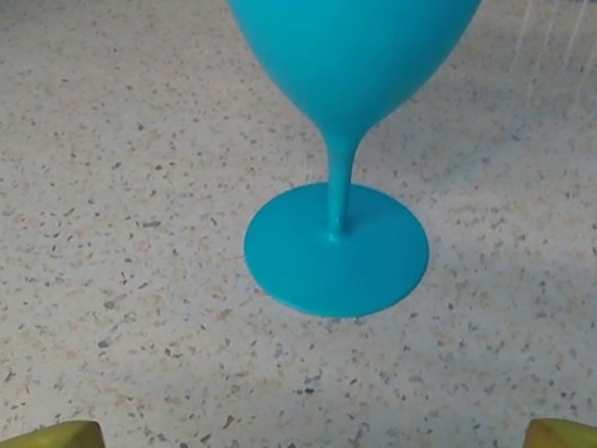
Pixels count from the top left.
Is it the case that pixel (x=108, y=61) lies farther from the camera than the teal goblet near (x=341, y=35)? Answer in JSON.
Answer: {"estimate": true}
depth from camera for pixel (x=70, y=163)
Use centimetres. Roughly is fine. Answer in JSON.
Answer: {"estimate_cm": 28}
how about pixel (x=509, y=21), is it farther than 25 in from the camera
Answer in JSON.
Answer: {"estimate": false}
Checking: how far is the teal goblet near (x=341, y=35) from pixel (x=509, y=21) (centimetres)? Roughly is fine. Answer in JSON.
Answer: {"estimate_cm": 29}
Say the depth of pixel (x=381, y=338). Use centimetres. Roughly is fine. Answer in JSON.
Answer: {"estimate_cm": 21}
